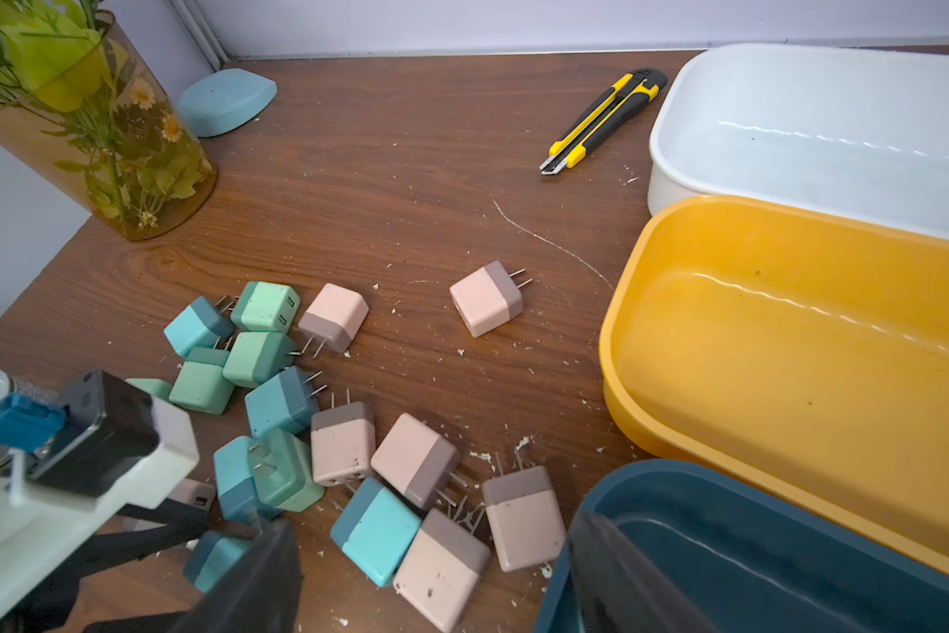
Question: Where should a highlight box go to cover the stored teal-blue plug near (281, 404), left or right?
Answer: left

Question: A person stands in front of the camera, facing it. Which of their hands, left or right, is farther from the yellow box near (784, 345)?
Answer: right

